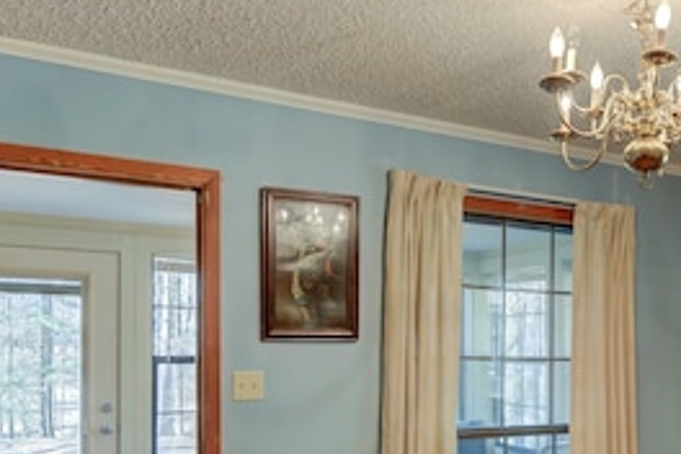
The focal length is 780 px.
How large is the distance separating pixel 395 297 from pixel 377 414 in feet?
1.63

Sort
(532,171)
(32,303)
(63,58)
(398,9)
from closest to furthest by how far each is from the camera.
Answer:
(398,9) < (63,58) < (532,171) < (32,303)

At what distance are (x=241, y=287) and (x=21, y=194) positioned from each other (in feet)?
7.55

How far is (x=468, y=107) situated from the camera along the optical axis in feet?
10.7

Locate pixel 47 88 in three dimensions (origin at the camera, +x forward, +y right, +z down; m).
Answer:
(3.00, -0.95, -0.44)

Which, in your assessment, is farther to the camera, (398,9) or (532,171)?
(532,171)

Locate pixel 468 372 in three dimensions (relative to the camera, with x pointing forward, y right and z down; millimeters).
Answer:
(3511, 589, 675)

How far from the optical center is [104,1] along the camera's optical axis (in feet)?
8.41

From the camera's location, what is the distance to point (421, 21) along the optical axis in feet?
8.19

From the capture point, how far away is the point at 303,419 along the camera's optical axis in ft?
10.2

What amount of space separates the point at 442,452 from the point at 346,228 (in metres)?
1.03

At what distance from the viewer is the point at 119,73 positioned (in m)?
3.09

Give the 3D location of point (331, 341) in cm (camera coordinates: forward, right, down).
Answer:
(321, -3, 47)

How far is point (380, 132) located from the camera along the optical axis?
3.42 m

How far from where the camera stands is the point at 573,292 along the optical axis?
3613mm

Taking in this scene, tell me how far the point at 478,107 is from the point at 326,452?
1545mm

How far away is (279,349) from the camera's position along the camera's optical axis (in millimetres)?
3133

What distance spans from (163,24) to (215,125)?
0.56 metres

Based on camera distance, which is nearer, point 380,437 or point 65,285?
point 380,437

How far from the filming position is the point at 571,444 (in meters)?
3.47

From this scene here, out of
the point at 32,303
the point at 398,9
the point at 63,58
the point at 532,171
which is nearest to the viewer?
the point at 398,9

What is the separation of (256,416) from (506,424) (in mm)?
1227

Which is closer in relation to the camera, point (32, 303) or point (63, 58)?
point (63, 58)
